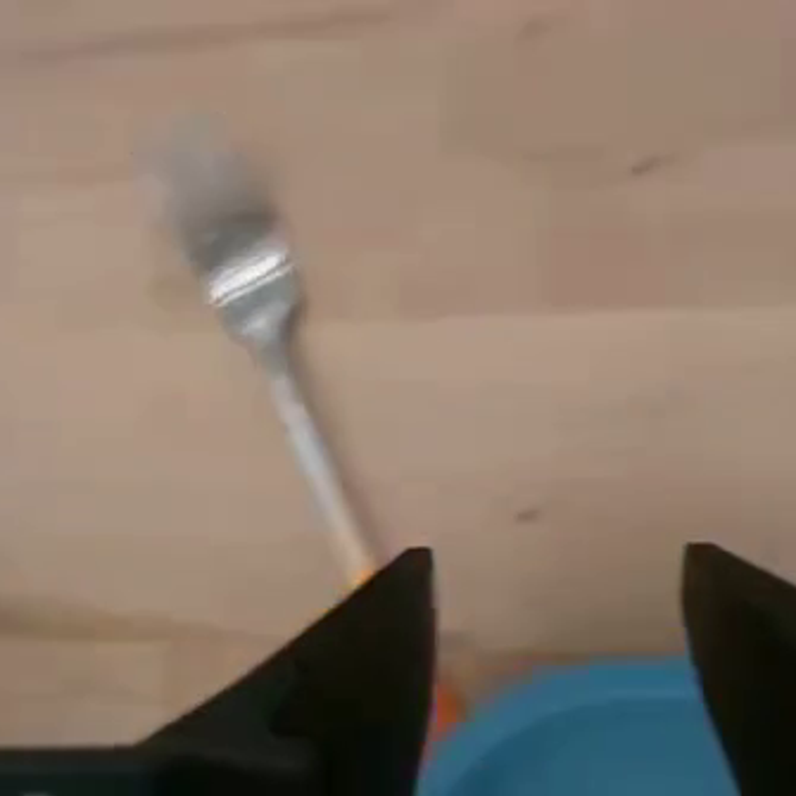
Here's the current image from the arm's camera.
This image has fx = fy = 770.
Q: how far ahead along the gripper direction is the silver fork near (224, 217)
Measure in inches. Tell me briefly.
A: The gripper's remaining advance to be level with the silver fork near (224, 217) is 6 inches.
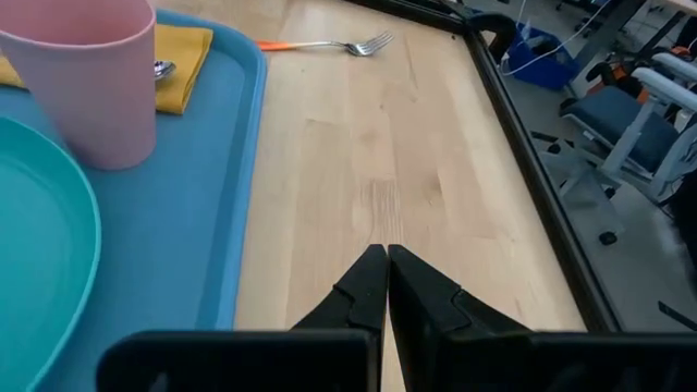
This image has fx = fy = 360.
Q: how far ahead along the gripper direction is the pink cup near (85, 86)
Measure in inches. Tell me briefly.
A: The gripper's remaining advance to be level with the pink cup near (85, 86) is 5 inches.
